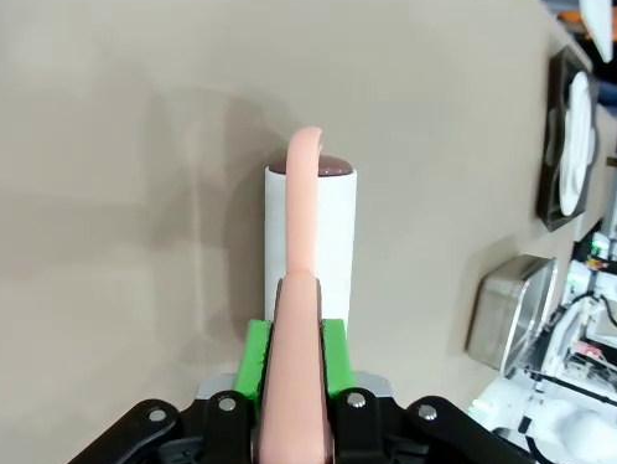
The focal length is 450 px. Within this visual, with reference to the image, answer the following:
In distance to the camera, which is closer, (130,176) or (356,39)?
(130,176)

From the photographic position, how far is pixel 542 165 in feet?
2.01

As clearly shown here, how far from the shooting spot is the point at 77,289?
168mm

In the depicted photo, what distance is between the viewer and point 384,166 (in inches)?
12.04

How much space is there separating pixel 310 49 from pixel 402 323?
0.24 metres

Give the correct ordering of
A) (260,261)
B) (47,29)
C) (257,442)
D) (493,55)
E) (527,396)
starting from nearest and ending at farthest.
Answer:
(257,442), (47,29), (260,261), (493,55), (527,396)

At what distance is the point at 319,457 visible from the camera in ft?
0.31

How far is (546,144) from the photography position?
60.6 centimetres

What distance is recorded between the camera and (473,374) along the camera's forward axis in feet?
1.91

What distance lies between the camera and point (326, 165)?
19.7 centimetres

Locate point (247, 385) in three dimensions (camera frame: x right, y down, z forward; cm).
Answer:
(-1.6, 4.1, 11.6)

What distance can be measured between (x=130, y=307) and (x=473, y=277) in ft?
1.31

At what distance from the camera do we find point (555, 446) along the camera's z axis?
82.9cm

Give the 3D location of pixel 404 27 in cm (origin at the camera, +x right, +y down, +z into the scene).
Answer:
(6.9, -14.2, 29.0)

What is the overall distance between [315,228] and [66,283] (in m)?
0.10

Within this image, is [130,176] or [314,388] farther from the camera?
[130,176]

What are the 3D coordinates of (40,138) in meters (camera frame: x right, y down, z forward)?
(-0.099, -0.035, 0.144)

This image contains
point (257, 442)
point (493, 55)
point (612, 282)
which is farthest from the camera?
point (612, 282)

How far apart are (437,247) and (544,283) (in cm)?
30.9

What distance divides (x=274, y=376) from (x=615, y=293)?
83.28 inches

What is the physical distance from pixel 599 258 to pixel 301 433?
8.424 feet

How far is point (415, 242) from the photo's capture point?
1.188 feet

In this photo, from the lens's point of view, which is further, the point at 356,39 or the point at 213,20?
the point at 356,39
